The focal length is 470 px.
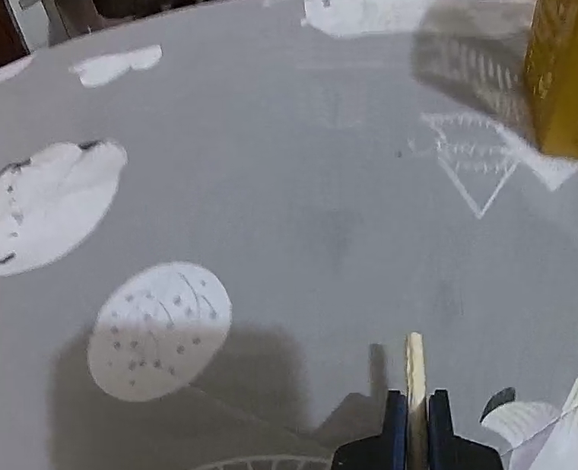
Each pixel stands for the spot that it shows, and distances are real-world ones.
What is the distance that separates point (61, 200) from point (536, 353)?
232mm

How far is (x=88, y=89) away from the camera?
0.30 metres

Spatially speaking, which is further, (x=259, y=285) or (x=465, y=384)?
(x=259, y=285)

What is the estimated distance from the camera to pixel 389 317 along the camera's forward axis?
15.5 centimetres

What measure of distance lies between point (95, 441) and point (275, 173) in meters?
0.13

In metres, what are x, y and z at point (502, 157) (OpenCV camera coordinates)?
(0.092, -0.036, 0.190)

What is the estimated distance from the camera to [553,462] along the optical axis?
11.2cm

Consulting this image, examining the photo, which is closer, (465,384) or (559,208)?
(465,384)

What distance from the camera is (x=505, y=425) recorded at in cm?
12.4

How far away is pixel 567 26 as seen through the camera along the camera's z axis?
0.481ft

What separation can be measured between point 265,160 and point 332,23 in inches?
4.98

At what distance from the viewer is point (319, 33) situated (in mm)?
276

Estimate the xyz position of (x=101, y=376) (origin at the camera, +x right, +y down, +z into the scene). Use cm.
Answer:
(-7.4, 5.0, 16.3)

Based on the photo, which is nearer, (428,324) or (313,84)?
(428,324)

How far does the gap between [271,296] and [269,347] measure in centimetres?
2.0

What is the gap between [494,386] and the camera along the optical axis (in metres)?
0.13

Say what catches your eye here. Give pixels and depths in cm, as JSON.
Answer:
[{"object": "table", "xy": [280, 202], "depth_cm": 19.6}]

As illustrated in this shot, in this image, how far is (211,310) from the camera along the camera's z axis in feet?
0.56
